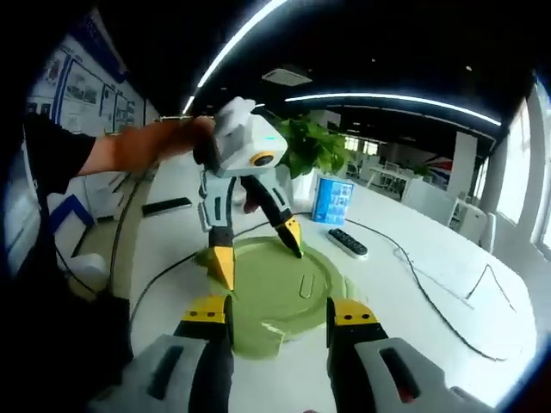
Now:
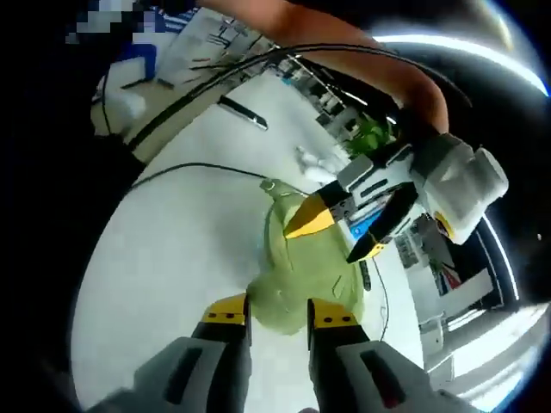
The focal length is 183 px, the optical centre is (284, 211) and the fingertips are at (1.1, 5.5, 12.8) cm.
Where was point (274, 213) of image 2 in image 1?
[210, 276]
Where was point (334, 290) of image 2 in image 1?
[300, 292]
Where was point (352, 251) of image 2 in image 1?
[288, 246]
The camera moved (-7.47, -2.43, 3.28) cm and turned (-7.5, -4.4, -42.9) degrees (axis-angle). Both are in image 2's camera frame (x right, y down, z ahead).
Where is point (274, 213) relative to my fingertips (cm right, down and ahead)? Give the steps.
In image 1: (210, 276)
Lens distortion: too large to triangulate
Depth by eye ≈ 16.7 cm
Right of the camera = (x − centre x) × depth / focal length = (274 − 284) × 16.7 / 183 = -0.9 cm
Down from the camera = (y − centre y) × depth / focal length = (213 − 211) × 16.7 / 183 = 0.2 cm
Offset = (right, down, depth) − fingertips = (-0.9, 0.2, 16.7) − (1.1, 5.5, 12.8) = (-2.0, -5.3, 3.9) cm
Between the fingers? no
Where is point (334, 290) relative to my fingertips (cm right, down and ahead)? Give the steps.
In image 1: (300, 292)
Lens distortion: too large to triangulate
Depth by eye ≈ 17.7 cm
Right of the camera ≈ 5.3 cm
Down from the camera ≈ 8.4 cm
Offset = (right, down, depth) − fingertips = (5.3, 8.4, 17.7) − (1.1, 5.5, 12.8) = (4.2, 2.9, 4.9) cm
Between the fingers? no
